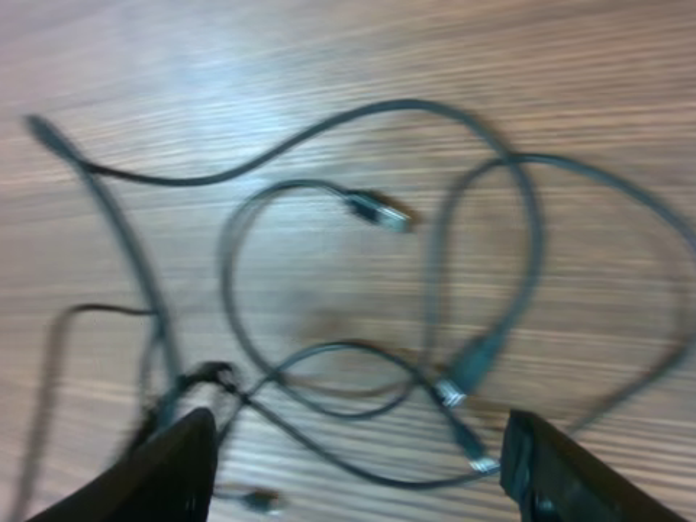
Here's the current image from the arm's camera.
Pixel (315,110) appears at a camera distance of 24.0cm.
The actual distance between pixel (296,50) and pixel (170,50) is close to 8.2cm.
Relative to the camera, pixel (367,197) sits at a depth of 23.2cm.
